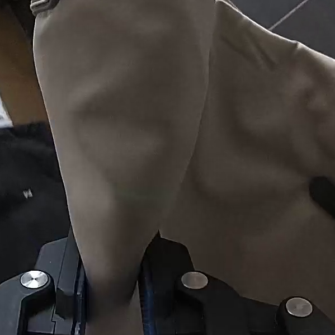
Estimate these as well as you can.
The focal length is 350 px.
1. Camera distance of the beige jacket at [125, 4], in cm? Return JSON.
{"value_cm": 7.7}
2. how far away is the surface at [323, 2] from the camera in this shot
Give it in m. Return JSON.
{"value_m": 0.975}
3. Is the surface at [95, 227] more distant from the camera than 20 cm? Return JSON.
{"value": false}
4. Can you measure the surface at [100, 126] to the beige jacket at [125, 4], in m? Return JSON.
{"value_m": 0.031}
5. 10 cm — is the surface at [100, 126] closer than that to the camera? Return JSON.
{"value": true}
